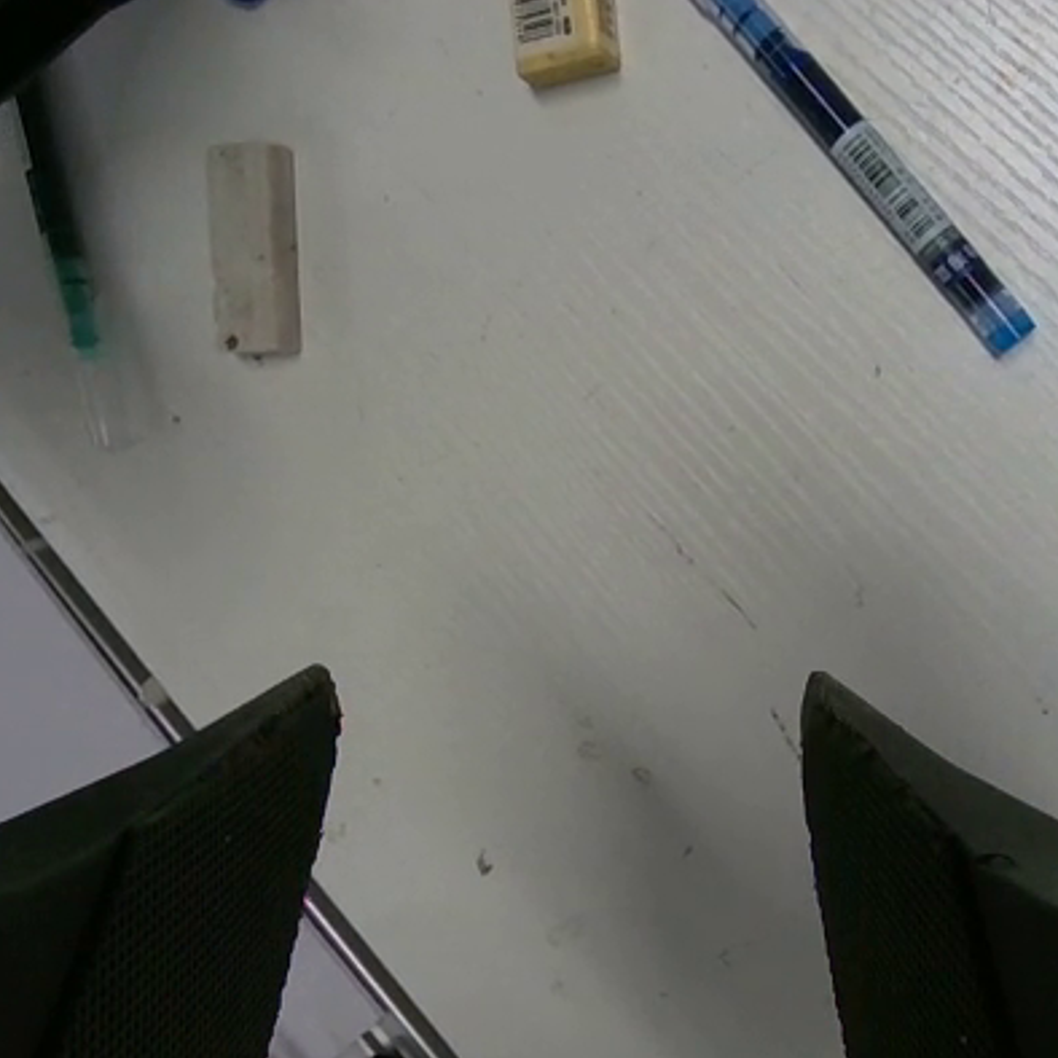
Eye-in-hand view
Question: Does a 0.5 inches opening suffice to grasp the beige eraser located at x=253, y=216 across its width?
[A] Yes
[B] No
Answer: B

Question: At what distance from the camera does the beige eraser located at x=253, y=216 appear?
[A] 4.3 inches
[B] 17.2 inches
[C] 6.8 inches
[D] 10.9 inches
Answer: D

Question: Tell me how long the beige eraser located at x=253, y=216 is, end to end.
[A] 2.2 inches
[B] 4.5 inches
[C] 1.0 inches
Answer: A

